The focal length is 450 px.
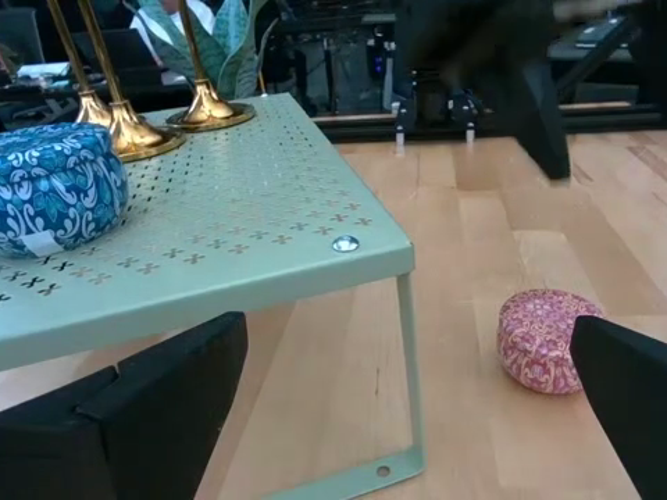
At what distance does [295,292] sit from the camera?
157mm

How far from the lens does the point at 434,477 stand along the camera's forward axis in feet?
0.75

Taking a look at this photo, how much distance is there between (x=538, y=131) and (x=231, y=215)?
14.7cm

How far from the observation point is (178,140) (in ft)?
1.03

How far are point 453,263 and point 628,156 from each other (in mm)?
375

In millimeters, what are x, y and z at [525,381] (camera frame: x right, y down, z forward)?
(115, 78, 259)

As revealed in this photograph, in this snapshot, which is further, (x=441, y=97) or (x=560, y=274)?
(x=441, y=97)

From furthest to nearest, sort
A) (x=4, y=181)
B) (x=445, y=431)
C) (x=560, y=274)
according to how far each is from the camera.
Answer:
(x=560, y=274) > (x=445, y=431) > (x=4, y=181)

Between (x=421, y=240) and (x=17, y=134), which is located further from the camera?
(x=421, y=240)

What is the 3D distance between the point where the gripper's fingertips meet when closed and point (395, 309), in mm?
251

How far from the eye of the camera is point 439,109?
72.0 cm

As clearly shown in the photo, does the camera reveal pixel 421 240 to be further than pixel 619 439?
Yes

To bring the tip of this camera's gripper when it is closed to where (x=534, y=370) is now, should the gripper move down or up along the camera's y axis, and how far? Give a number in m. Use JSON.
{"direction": "down", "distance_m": 0.049}

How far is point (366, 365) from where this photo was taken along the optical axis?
30.5cm

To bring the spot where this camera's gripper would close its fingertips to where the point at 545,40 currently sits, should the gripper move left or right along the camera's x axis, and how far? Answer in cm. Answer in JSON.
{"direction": "right", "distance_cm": 7.2}

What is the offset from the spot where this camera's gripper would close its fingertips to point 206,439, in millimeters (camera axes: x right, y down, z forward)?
(-43, 17, -19)

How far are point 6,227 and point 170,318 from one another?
74 mm

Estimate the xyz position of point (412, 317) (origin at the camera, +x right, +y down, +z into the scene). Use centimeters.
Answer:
(3.2, 2.8, 18.2)

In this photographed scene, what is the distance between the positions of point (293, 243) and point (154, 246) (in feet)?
0.19

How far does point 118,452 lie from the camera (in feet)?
0.21

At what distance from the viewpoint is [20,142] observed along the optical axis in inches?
7.28

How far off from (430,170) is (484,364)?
0.38 metres

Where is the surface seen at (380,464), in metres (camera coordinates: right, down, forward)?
(0.025, 0.115, 0.237)

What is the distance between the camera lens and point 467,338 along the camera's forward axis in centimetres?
31.6

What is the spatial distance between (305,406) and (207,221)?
0.470ft

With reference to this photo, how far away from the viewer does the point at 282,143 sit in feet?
0.94

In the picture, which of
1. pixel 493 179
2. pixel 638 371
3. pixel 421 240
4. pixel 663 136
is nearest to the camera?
pixel 638 371
